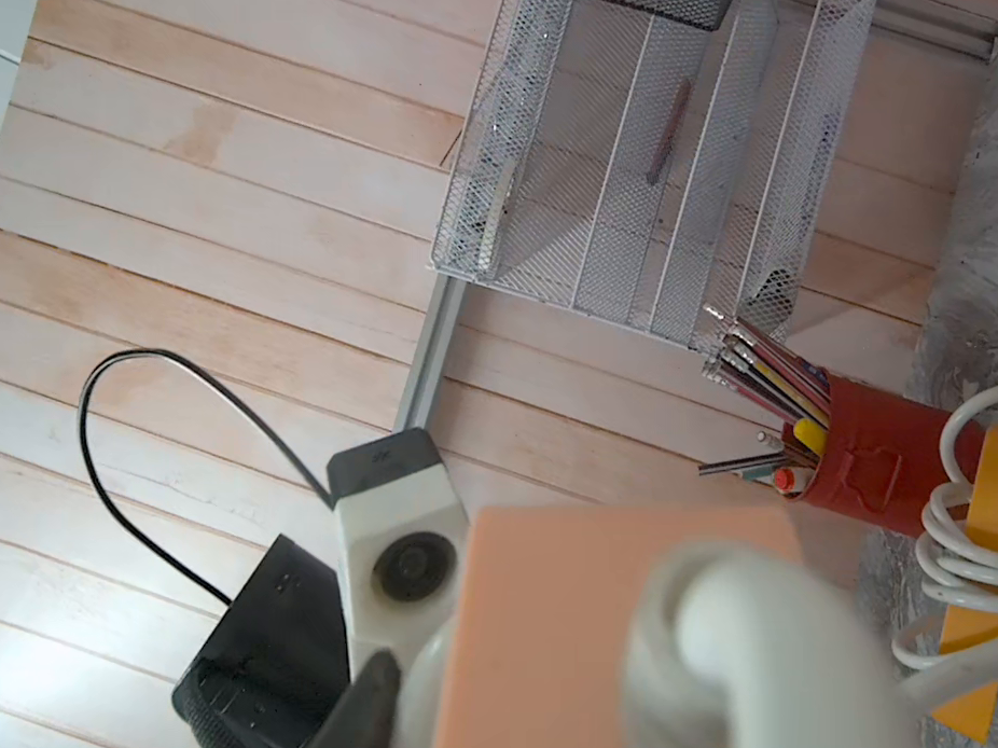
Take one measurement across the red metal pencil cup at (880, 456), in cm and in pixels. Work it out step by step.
Real size ≈ 8.4 cm
Edge pixels: (860, 519), (899, 397)
Apparent size = √((899 − 860)² + (519 − 397)²) = 128 px
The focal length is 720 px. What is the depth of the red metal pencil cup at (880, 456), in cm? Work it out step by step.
Depth = focal length × real size / apparent size = 720 × 8.4 / 128 = 47.2 cm
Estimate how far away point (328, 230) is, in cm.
73.4
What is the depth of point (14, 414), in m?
0.742
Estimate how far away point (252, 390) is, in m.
0.730
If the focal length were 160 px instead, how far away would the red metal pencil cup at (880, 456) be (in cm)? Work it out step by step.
Depth = focal length × real size / apparent size = 160 × 8.4 / 128 = 10.5 cm
